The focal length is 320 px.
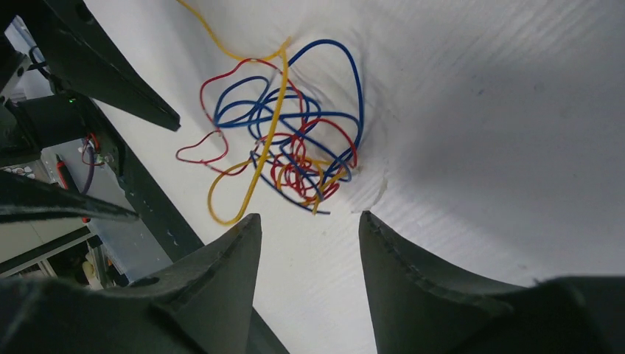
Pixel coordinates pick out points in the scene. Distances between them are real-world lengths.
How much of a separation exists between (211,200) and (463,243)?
0.735ft

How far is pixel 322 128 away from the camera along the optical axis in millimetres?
177

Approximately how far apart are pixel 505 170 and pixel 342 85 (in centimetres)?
8.2

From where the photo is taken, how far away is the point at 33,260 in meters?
2.196

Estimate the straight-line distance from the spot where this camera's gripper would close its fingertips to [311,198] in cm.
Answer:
5.3

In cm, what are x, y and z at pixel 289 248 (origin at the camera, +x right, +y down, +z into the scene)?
(-1.6, 5.6, 24.7)

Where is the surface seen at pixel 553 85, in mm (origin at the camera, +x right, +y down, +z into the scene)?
(82, -30, 105)

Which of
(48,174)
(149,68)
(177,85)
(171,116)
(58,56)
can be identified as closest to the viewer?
(58,56)

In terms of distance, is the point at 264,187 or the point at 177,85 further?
the point at 177,85

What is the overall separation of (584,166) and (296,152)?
136 millimetres

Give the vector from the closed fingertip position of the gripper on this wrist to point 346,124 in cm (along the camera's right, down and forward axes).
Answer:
(2.1, -4.5, 1.6)

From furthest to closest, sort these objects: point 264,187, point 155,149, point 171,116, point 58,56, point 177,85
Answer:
point 155,149
point 177,85
point 264,187
point 171,116
point 58,56

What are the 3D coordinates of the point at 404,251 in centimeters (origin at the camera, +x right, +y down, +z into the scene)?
(2.8, 2.2, 9.3)

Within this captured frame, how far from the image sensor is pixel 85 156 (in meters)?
0.531

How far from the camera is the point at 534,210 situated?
124 millimetres

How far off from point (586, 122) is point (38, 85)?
0.687 metres

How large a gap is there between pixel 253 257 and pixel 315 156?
8.2 centimetres

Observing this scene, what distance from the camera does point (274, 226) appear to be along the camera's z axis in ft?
0.815

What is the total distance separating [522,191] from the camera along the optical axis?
12.4 cm

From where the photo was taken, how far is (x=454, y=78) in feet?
0.407

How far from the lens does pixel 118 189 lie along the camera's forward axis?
1.615ft

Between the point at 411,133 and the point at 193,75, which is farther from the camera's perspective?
the point at 193,75

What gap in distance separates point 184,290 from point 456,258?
0.136m

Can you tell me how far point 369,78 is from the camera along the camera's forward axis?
0.147 metres

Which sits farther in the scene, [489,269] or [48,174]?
[48,174]

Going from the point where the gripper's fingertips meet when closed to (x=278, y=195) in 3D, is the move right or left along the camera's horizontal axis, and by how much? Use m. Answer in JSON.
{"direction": "left", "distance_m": 0.021}

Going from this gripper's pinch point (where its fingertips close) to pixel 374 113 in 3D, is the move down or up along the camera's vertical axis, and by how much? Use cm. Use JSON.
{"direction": "up", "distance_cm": 4.9}
